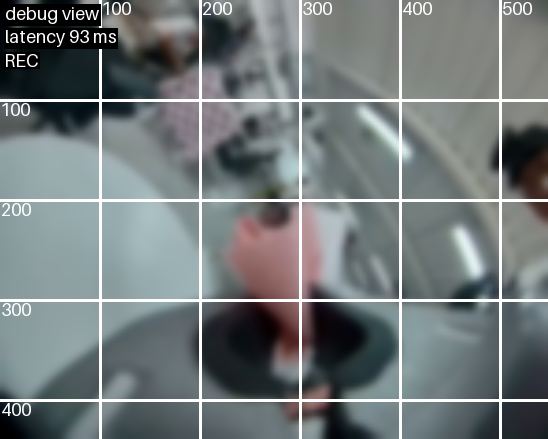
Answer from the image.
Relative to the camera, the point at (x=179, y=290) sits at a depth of 0.28 meters.
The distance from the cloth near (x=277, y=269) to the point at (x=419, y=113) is 2.52 meters.
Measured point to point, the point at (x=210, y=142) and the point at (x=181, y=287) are 1.35 meters apart.
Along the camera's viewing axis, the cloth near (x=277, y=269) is 0.07 meters out.
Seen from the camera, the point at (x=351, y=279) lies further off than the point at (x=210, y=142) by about 2.46 meters.
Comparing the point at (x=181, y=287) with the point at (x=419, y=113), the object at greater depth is the point at (x=419, y=113).
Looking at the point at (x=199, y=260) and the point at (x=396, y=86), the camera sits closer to the point at (x=199, y=260).
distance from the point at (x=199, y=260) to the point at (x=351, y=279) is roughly 4.35 meters
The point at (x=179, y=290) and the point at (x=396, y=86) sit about 2.82 meters from each other.
